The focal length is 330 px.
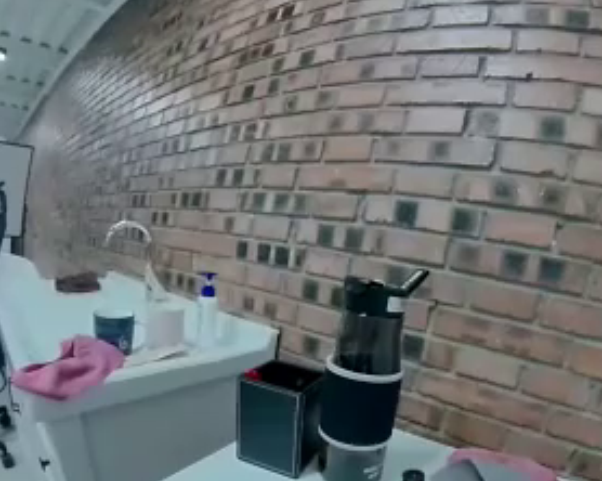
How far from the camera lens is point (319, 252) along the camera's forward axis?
0.70m

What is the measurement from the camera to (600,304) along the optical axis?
0.34m

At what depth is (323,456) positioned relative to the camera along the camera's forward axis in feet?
1.10

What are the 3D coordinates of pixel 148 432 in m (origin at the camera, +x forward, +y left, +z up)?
(0.519, 0.286, -0.304)

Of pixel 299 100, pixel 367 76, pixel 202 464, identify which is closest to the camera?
pixel 202 464

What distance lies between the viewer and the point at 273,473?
13.59 inches

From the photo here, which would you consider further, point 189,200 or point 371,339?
point 189,200

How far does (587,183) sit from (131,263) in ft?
4.71

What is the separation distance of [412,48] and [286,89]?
1.042 feet

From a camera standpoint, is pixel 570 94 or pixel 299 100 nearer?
pixel 570 94

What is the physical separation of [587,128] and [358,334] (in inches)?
19.00

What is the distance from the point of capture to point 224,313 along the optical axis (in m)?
0.89

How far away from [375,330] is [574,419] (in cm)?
38.1

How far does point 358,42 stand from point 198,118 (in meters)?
0.56

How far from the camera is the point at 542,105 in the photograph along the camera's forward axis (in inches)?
17.58

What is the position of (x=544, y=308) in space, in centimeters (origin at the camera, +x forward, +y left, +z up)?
(39.9, -36.6, -8.9)

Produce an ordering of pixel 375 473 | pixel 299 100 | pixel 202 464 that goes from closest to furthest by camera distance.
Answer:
pixel 375 473, pixel 202 464, pixel 299 100

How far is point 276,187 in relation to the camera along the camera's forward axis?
0.80 m

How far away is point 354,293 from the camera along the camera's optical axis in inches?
13.21

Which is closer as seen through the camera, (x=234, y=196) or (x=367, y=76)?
(x=367, y=76)

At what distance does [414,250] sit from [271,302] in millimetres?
364

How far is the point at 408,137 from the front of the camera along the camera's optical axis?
0.60 metres

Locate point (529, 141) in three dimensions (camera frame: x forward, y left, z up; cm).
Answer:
(45.4, -35.0, 18.4)
